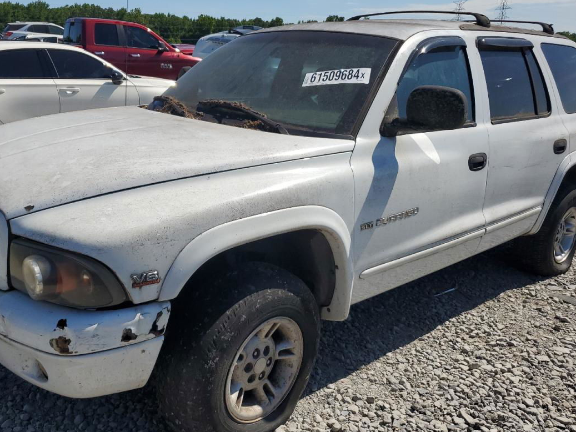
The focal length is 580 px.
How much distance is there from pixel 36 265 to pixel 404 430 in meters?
1.90

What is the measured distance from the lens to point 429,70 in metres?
3.31

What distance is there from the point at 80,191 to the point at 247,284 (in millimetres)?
755

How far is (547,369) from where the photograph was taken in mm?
3565

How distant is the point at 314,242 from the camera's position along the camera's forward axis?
275 cm

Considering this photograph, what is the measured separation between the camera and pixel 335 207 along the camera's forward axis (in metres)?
2.66

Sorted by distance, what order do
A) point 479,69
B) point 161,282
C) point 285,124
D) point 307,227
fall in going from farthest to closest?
point 479,69, point 285,124, point 307,227, point 161,282

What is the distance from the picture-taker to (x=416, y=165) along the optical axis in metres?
3.05

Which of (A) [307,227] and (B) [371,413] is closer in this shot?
(A) [307,227]

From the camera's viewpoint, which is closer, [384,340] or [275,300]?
[275,300]

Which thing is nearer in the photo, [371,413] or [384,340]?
[371,413]

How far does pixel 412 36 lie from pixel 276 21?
3223 cm

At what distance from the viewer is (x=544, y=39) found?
445cm

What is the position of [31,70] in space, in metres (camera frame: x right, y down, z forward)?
(-3.32, -1.89, 7.42)

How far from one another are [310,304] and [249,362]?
0.38 m

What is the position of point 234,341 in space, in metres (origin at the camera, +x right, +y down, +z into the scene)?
(-0.21, 0.50, 2.33)

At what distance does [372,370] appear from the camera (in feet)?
11.0

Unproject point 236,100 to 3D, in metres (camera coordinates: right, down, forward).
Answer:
(-0.29, -0.65, 3.27)

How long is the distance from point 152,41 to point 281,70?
33.1ft

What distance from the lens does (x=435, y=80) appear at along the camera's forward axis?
3369 mm

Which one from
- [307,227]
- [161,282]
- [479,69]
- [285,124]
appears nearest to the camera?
[161,282]

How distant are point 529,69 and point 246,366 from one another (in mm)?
2976

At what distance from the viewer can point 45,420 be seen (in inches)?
105
